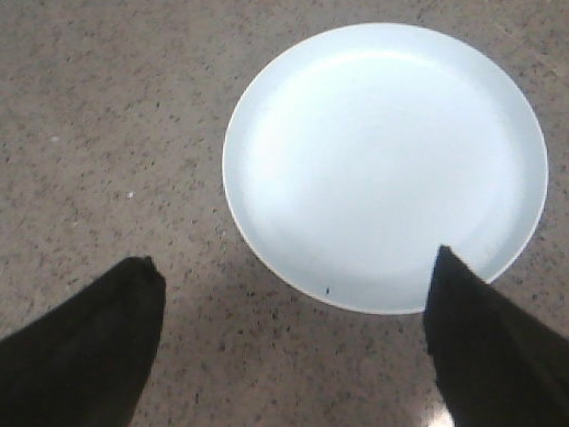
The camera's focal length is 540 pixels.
Point (x=318, y=83) appears at a camera distance of 13.3 in.
The distance between the lens and point (x=233, y=203) is 12.0 in.
From the viewpoint of this photo, point (x=87, y=218) is 13.1 in away.
